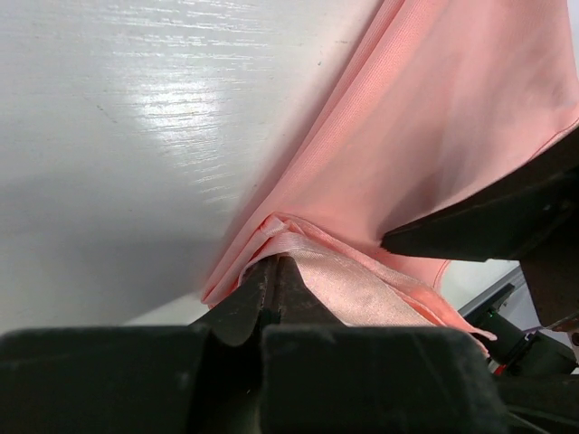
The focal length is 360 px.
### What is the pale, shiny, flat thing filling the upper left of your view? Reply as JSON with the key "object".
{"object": "tabletop"}

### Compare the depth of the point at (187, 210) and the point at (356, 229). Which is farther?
Between the point at (187, 210) and the point at (356, 229), the object deeper in the scene is the point at (356, 229).

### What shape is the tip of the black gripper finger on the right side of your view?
tapered, like a wedge

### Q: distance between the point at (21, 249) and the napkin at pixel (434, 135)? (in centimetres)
As the crow flies, the point at (21, 249) to the napkin at pixel (434, 135) is 17.5 cm.

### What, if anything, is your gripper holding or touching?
a pink cloth

